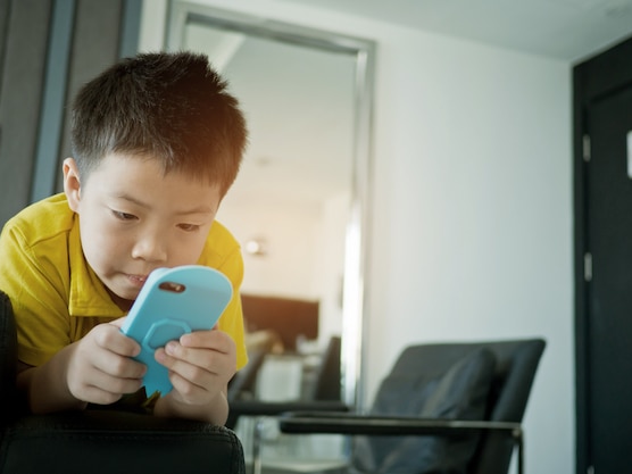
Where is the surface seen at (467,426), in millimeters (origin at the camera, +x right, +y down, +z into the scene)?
(371, 464, 1769)

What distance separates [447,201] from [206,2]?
4.67 feet

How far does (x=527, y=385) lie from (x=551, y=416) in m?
1.79

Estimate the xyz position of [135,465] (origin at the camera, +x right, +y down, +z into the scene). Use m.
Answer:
(-0.16, 0.20, 0.62)

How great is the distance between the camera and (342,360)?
3.20 metres

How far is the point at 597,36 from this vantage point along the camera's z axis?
3.51m

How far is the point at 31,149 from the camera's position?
259cm

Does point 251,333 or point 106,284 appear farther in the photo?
point 251,333

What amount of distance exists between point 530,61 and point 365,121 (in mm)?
1019

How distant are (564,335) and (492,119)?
113 centimetres

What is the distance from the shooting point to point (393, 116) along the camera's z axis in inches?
135

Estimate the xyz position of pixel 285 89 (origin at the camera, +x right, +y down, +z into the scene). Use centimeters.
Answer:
(-14, -69, 339)

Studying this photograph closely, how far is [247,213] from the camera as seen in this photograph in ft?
11.2

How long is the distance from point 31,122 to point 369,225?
148 centimetres

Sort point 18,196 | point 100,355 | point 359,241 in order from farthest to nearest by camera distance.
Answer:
point 359,241 → point 18,196 → point 100,355

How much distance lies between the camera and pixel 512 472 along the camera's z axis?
334 centimetres

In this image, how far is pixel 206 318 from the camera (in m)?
0.64

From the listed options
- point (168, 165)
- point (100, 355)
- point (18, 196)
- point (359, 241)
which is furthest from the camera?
point (359, 241)

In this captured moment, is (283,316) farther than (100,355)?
Yes

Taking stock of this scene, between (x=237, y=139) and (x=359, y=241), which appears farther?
(x=359, y=241)

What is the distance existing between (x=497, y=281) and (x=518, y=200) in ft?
1.41

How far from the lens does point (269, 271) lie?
3.52 metres

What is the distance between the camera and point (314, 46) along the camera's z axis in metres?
3.34
